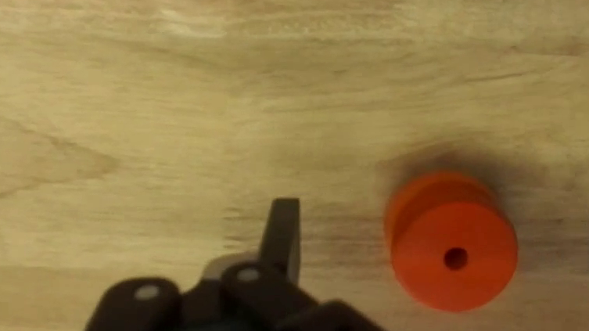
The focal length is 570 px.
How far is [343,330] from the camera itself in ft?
0.30

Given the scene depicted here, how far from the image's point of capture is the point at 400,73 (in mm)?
167

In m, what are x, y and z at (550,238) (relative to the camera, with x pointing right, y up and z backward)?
(0.083, -0.024, -0.180)

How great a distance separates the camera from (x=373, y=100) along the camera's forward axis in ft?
0.56

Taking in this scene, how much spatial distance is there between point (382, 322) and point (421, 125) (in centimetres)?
6.9

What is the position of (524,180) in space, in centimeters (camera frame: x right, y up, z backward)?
(7.2, -0.5, -17.5)

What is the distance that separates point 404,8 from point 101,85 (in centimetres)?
9.2

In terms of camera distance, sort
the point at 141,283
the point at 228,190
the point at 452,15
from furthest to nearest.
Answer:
the point at 228,190 > the point at 452,15 > the point at 141,283

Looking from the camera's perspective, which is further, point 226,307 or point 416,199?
point 416,199

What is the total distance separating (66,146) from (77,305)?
55 millimetres

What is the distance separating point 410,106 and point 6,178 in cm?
12.6

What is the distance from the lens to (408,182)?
17.7cm

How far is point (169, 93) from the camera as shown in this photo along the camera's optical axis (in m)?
0.17

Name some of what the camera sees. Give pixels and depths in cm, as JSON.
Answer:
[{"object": "orange disk", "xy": [455, 284], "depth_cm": 16.3}]

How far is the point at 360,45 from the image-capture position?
166mm

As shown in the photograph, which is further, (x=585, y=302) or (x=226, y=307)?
(x=585, y=302)

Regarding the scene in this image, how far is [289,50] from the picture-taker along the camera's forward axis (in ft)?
0.55

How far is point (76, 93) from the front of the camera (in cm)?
17.6
